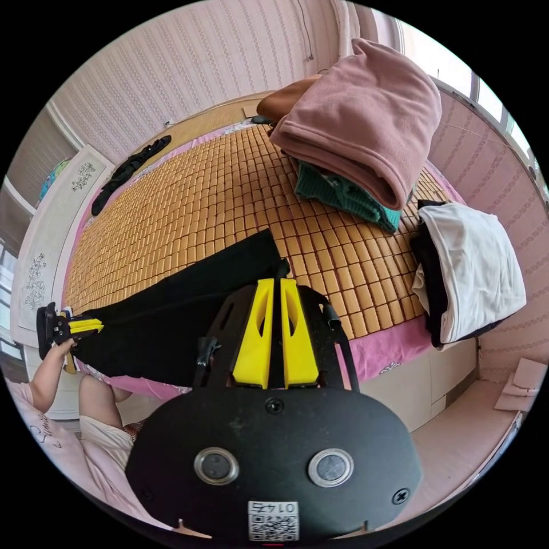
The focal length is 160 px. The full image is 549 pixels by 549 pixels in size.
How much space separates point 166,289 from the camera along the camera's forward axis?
0.299 metres

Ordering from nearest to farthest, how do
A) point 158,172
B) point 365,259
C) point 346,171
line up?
point 346,171, point 365,259, point 158,172

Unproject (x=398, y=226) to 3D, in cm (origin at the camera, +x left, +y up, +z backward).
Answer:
(-25.5, 11.1, -26.6)

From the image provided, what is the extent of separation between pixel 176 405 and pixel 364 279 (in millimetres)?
282

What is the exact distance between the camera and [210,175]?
41.4cm

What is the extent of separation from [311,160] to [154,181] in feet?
2.279

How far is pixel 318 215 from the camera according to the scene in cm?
30.0

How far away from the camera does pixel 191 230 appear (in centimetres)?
34.7

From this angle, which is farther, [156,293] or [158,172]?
[158,172]

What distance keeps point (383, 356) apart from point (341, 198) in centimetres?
29.5

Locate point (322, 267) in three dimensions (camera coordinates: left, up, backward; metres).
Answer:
(-0.080, 0.020, -0.268)

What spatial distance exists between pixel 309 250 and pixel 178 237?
313 millimetres

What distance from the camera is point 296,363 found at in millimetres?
63

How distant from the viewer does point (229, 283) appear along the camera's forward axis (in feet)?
0.909

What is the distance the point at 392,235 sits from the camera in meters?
0.260

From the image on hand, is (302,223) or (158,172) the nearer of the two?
(302,223)

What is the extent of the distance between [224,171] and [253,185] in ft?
0.469

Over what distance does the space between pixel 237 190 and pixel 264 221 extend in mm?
138

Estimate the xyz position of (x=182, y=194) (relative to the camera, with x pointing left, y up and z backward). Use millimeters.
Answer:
(289, 265, -405)

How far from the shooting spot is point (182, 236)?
1.140 ft

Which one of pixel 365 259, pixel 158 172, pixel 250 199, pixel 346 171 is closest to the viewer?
pixel 346 171

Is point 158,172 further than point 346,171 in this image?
Yes

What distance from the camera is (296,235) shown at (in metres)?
0.296
